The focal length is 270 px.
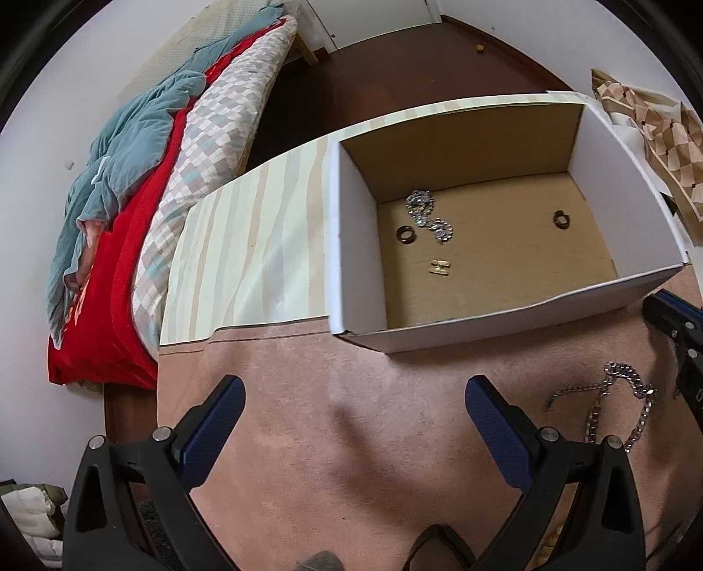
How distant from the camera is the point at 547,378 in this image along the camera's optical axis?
0.412 feet

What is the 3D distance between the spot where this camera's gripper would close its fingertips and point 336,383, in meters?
0.053

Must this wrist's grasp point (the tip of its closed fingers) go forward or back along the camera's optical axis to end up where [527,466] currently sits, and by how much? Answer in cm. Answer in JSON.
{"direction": "back", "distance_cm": 7.6}

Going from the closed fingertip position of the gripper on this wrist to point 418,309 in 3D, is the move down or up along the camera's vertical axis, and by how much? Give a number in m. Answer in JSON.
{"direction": "up", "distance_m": 0.028}

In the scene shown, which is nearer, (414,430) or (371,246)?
(414,430)

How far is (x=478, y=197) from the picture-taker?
0.577 ft

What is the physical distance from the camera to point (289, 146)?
1.056 m

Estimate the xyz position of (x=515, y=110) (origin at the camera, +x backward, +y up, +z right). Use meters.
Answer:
(-0.113, 0.115, 0.099)

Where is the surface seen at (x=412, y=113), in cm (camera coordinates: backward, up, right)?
(-23.2, 19.6, 6.2)

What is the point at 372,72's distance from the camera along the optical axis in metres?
1.075

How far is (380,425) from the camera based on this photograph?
0.514ft

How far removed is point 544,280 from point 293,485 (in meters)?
0.227

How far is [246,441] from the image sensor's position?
18.8 cm

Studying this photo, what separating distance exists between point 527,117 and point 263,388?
0.893 feet

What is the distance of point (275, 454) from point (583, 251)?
27.0 centimetres

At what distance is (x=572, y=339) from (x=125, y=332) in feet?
1.525

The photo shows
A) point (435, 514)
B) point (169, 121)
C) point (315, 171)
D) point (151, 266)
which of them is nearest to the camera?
point (435, 514)

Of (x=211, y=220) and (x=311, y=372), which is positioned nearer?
(x=311, y=372)

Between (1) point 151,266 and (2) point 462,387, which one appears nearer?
(2) point 462,387

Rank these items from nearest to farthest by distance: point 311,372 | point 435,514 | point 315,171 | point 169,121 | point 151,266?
point 435,514, point 311,372, point 315,171, point 151,266, point 169,121

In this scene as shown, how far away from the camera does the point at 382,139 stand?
0.147 metres

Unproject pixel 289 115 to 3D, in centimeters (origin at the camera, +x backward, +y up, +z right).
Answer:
(-117.6, 98.0, -34.3)

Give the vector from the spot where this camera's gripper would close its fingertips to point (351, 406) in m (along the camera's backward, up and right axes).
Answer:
(-0.037, -0.036, -0.001)

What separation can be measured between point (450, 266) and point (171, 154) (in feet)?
1.850

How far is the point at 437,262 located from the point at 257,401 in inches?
6.74

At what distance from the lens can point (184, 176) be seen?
363 mm

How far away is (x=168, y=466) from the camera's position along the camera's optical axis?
0.049m
